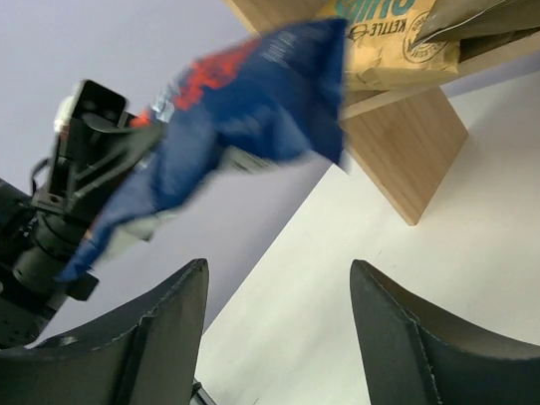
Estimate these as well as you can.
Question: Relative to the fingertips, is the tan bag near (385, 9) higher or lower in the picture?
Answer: higher

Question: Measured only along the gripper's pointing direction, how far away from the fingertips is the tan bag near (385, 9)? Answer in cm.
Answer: 29.7

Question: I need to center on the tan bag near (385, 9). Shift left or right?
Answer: right

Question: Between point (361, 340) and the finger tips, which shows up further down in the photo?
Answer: point (361, 340)

